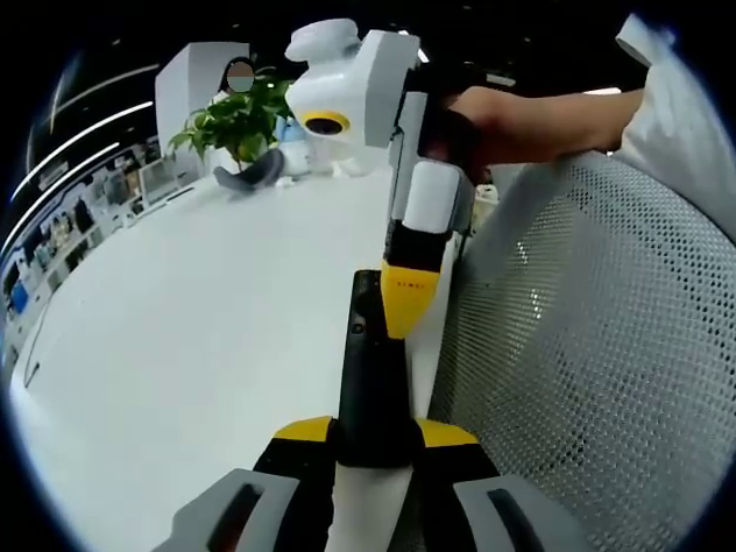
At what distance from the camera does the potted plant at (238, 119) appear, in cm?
Around 43.5 centimetres.
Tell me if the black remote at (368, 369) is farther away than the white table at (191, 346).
Nope.
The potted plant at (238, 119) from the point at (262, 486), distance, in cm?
The distance is about 64.5 centimetres.
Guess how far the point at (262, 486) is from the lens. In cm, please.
Looks like 4.5 centimetres.
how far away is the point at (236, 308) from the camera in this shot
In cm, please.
It's 19.7 centimetres away.
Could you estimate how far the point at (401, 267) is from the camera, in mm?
117 millimetres, roughly.
